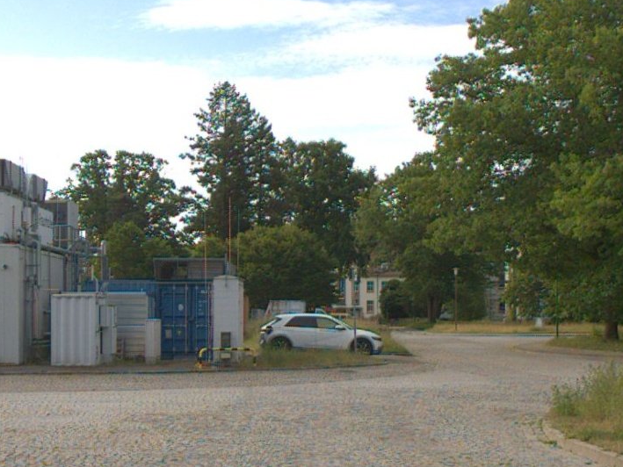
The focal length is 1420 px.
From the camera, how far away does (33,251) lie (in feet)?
145

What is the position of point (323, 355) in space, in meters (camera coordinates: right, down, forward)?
(0.40, 3.91, 47.79)

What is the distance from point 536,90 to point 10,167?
83.7 feet

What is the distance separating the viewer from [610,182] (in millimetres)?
55169

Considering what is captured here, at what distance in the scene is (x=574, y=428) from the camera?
2031 centimetres

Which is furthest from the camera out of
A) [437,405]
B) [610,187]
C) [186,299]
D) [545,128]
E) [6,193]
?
[545,128]

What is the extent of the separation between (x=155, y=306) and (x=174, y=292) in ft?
2.68

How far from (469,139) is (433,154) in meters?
5.29

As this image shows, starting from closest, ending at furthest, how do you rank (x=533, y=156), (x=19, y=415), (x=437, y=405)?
(x=19, y=415), (x=437, y=405), (x=533, y=156)

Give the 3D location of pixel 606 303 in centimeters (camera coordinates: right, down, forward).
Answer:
(1329, 301, 6462)

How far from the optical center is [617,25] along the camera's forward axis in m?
61.2

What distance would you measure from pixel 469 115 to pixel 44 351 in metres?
26.3

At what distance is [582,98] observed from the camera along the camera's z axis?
57.7m

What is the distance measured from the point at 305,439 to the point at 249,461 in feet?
11.3

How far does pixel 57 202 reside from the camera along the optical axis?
51992 millimetres

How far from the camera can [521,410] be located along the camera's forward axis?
26.6 metres

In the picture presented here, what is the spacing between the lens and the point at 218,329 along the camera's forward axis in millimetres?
43880

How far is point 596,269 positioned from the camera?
69944 millimetres

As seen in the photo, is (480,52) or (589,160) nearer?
(589,160)

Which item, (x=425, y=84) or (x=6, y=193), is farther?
(x=425, y=84)

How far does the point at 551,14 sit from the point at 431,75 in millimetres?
10805

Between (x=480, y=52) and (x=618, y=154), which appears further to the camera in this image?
(x=480, y=52)

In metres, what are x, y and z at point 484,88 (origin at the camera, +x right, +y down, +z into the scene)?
(8.53, -6.84, 71.19)
